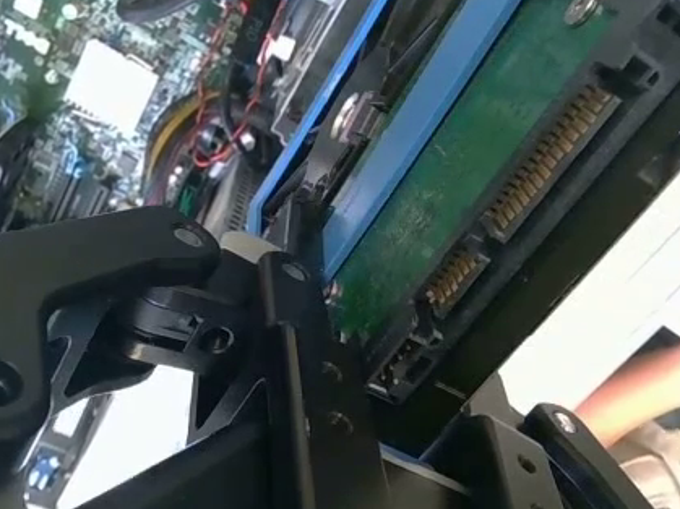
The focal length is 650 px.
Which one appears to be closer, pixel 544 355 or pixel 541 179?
pixel 541 179

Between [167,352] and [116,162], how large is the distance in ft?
1.122

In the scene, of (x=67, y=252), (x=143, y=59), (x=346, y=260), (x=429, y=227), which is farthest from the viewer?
(x=143, y=59)

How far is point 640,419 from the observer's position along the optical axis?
2.227 feet

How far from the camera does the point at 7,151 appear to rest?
0.354m

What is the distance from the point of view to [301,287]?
0.114m

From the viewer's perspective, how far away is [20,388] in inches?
2.63

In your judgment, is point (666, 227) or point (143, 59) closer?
point (143, 59)

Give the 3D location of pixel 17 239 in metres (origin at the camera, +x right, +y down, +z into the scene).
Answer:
(-0.044, -0.002, 0.086)

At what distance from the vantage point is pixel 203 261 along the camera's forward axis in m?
0.107

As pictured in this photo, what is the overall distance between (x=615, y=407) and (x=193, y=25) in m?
0.561

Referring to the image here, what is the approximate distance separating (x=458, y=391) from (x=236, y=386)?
0.038 meters

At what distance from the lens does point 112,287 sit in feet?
0.297

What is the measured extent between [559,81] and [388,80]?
6.6 centimetres

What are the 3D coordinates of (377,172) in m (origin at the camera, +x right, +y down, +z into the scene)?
(0.008, -0.018, 0.140)

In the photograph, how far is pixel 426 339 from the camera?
0.108 m

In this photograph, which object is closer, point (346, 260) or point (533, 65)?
point (533, 65)

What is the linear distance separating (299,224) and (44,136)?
1.053ft

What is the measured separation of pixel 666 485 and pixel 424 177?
778mm

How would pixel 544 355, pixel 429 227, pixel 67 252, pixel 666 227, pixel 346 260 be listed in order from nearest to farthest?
1. pixel 67 252
2. pixel 429 227
3. pixel 346 260
4. pixel 666 227
5. pixel 544 355

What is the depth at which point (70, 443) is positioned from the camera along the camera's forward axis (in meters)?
0.415

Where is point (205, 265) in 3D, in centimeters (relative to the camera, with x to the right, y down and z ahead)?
(-2.3, 0.2, 10.8)

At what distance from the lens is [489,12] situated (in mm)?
121
